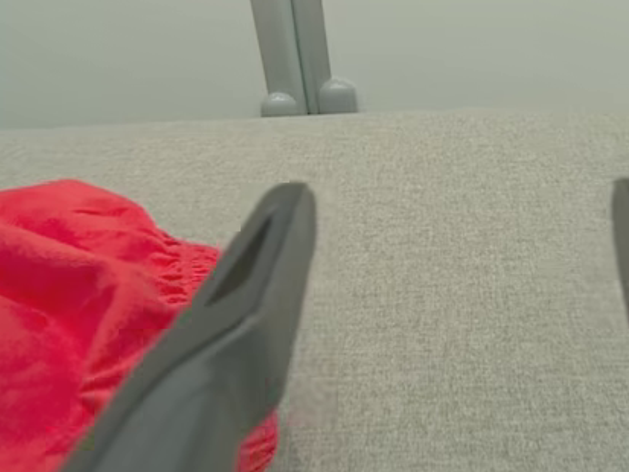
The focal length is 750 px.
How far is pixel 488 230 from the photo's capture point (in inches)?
12.81

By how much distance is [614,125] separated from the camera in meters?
0.40

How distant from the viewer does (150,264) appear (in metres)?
0.24

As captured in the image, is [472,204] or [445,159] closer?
[472,204]

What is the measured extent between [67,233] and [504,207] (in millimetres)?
186

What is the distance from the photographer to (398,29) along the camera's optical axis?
2.400 ft

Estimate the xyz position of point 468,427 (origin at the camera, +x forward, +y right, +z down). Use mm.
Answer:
(243, 50, 61)

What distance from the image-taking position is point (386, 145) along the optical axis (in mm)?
408

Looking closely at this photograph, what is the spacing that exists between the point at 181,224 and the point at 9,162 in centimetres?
14.0

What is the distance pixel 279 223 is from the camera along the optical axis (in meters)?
0.10

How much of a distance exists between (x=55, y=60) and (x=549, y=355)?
0.65 meters

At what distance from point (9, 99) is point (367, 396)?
65.8 centimetres

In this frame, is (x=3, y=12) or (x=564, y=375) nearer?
(x=564, y=375)

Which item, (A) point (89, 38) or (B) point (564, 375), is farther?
(A) point (89, 38)

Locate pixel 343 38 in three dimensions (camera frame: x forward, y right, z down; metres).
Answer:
(0.742, 0.030, -0.198)

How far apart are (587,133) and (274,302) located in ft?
1.16

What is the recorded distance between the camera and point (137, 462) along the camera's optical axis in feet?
0.23

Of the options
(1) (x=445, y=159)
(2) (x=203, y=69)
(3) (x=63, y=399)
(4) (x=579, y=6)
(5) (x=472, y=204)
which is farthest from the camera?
(2) (x=203, y=69)

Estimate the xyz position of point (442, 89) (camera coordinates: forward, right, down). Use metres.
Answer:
(0.765, 0.135, -0.153)

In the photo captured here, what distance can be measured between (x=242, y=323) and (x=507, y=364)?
196 millimetres

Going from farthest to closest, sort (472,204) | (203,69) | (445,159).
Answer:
1. (203,69)
2. (445,159)
3. (472,204)

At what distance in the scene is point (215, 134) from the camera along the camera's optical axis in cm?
44.4

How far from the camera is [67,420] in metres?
0.21
